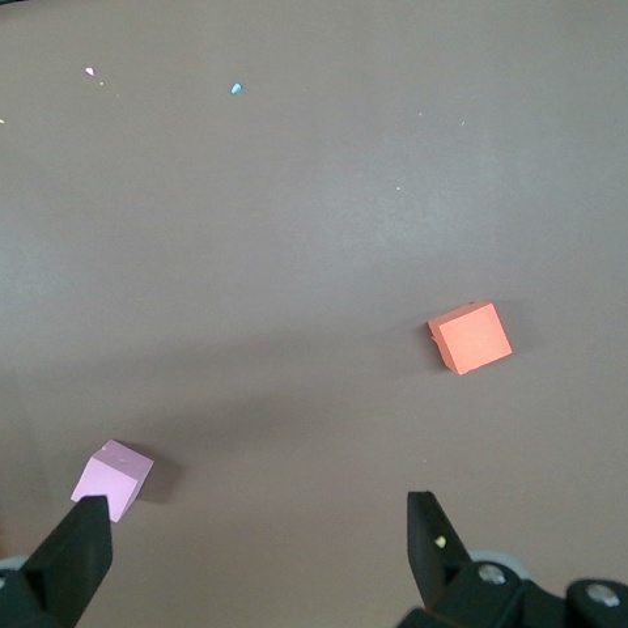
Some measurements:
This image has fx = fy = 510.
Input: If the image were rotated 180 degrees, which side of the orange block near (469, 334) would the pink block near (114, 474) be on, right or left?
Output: Right.
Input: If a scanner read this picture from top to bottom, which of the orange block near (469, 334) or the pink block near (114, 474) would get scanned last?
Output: The pink block.
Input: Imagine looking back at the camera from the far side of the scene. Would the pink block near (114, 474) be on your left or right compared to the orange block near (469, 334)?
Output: Right.
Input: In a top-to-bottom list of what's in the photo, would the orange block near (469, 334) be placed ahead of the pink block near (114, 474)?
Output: Yes.
